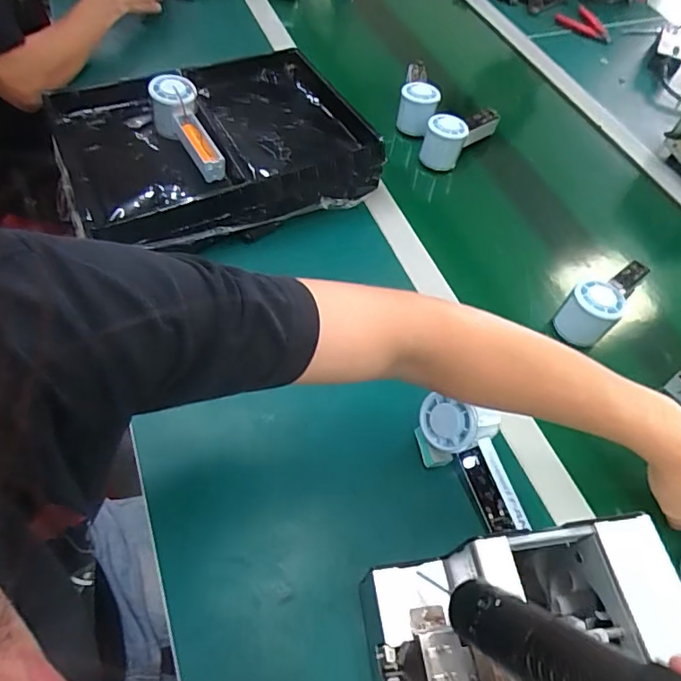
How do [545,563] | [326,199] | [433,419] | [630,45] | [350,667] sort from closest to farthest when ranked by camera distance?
1. [545,563]
2. [350,667]
3. [433,419]
4. [326,199]
5. [630,45]

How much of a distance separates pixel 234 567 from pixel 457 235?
600mm

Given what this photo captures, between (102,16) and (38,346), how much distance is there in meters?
1.102

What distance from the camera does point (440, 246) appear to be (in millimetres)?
838

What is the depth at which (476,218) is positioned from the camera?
79.3cm

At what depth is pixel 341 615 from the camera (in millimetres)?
417

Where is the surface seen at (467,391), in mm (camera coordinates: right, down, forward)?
(98, 39, 394)

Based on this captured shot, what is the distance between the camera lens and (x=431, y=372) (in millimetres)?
375

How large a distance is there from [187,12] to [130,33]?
134 mm

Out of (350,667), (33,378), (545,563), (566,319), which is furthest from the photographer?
(566,319)

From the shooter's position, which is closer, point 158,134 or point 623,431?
point 623,431

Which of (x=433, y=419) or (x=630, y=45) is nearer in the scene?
(x=433, y=419)

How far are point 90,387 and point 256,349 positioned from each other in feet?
0.308

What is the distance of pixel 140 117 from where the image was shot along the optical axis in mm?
695

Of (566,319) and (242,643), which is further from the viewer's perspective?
(566,319)

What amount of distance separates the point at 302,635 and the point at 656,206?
2.766ft

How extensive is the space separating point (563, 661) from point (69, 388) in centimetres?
24.1

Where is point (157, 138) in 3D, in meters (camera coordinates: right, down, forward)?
(-0.246, -0.273, 0.675)

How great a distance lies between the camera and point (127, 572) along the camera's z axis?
577mm

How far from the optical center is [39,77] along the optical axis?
117.3 cm

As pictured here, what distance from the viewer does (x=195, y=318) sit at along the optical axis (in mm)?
273

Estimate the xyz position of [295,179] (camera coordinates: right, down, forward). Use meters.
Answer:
(-0.055, -0.196, 0.615)

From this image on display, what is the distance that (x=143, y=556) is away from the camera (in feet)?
1.920
